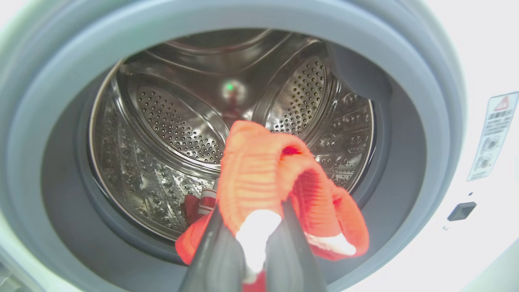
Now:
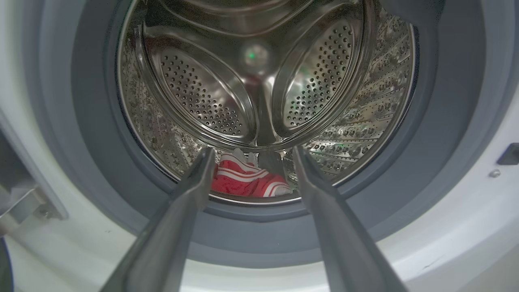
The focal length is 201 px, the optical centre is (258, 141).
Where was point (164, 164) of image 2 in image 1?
[143, 217]
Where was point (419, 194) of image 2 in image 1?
[383, 243]
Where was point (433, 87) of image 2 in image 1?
[390, 150]
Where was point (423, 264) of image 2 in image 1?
out of view
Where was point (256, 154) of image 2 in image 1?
hidden
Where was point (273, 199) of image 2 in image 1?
hidden
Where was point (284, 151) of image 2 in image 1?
hidden
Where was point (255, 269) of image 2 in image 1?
out of view
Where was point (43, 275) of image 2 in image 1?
out of view
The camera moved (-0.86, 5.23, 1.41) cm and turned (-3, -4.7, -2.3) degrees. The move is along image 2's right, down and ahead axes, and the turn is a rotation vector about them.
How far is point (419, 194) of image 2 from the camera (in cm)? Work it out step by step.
Same point in image 1: (383, 243)
Lens distortion: small
Without the rotation = (383, 243) rotated by (3, 4.7, 2.3) degrees = (399, 241)
Parallax in y = 241 - 194 = 47 px
Pixels from centre = 241 - 141 = 100 px
Depth = (focal length * move down - pixels from centre * move ahead) / parallax = (201 * 5.23 - 100 * 1.41) / 47 = (1051.23 - 141) / 47 = 910.23 / 47 = 19.4 cm
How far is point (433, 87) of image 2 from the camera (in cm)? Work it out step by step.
Same point in image 1: (390, 150)
Lens distortion: too large to triangulate
Depth by eye: about 17.1 cm
